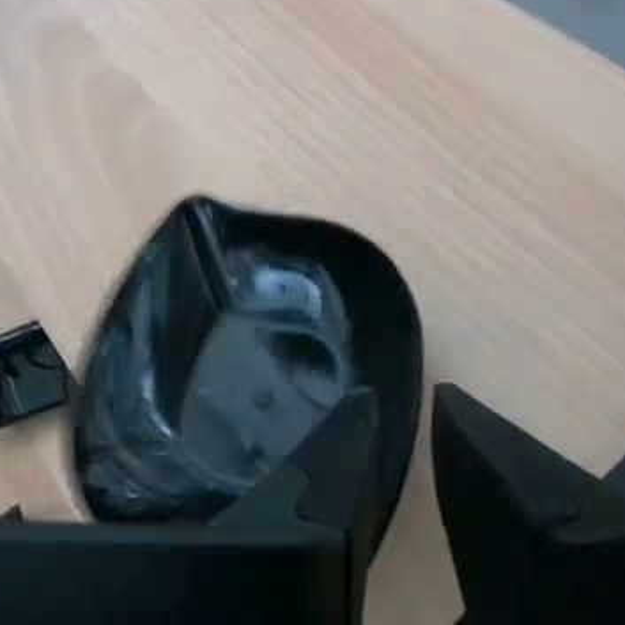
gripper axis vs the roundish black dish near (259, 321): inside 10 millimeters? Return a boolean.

false

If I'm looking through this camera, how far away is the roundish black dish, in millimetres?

139 millimeters

